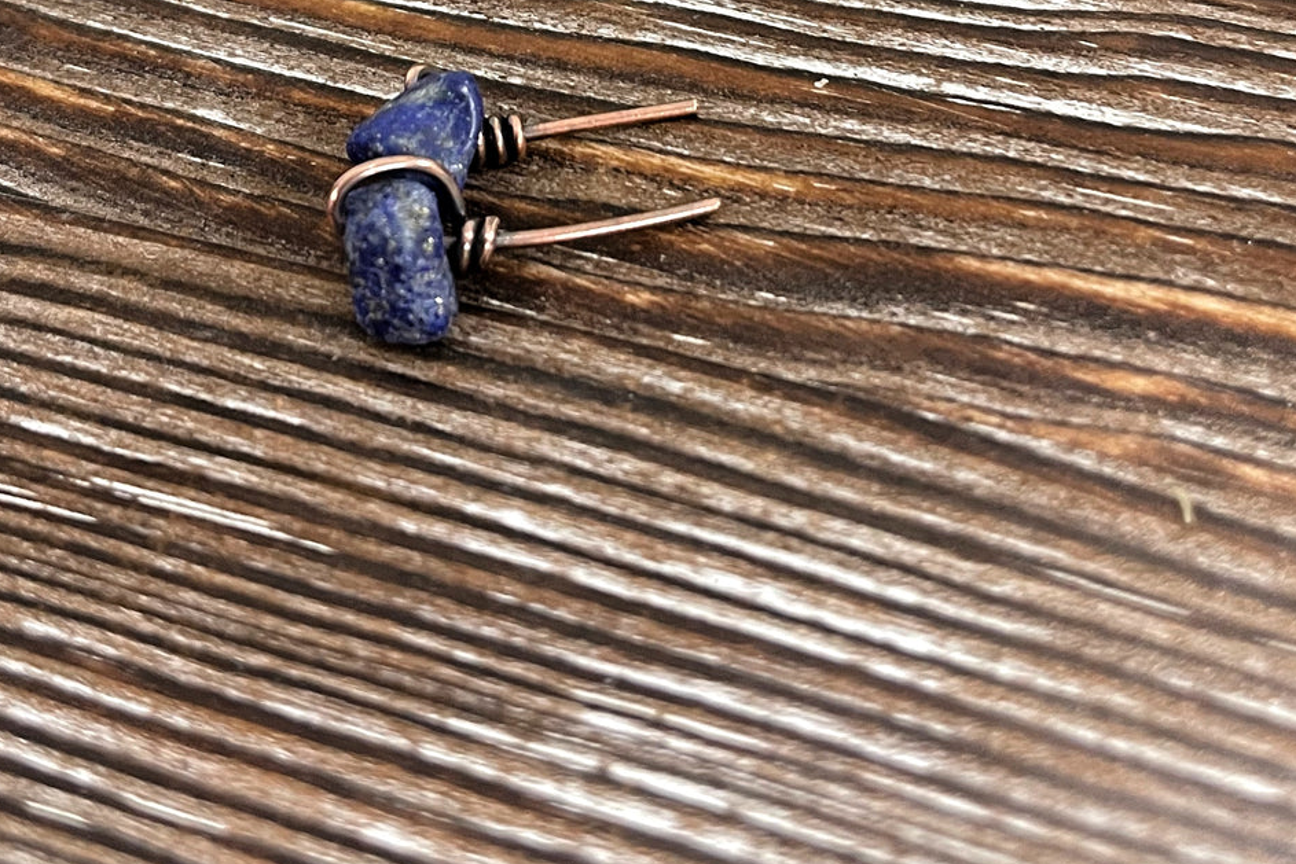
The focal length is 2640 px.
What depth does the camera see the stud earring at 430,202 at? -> ~11.3 cm
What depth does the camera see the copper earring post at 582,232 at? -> ~11.8 cm
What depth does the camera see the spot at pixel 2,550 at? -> ~11.1 cm
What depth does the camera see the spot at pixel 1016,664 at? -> ~10.4 cm
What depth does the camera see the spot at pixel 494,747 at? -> ~10.4 cm
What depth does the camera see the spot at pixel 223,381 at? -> ~11.5 cm
